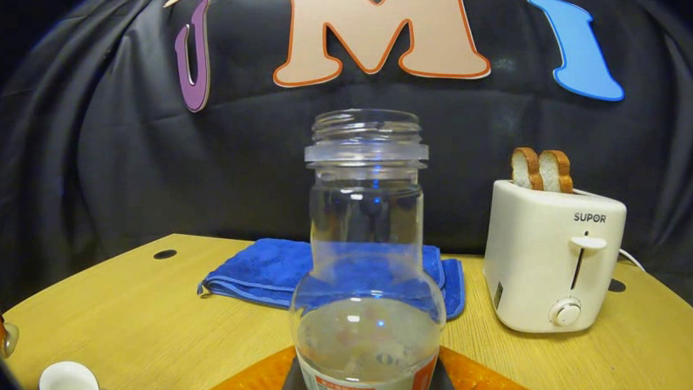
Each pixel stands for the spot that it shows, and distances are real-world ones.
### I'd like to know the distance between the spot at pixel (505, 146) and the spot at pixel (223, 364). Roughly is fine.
Around 50 centimetres, point to point.

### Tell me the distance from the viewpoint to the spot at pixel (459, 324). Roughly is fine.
Approximately 25 centimetres.

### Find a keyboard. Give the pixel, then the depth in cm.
I don't see a keyboard.

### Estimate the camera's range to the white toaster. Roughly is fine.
Roughly 18 centimetres from the viewpoint.

